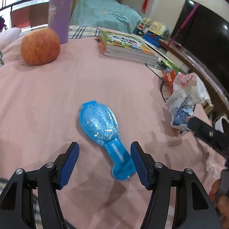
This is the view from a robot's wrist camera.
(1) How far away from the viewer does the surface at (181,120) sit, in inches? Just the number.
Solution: 5.9
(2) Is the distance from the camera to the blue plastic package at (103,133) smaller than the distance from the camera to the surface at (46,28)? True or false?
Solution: True.
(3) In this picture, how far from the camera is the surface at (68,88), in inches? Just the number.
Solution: 6.2
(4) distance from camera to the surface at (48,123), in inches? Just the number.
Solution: 4.7
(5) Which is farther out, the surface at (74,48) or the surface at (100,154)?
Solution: surface at (74,48)
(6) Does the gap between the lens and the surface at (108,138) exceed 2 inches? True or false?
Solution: True.
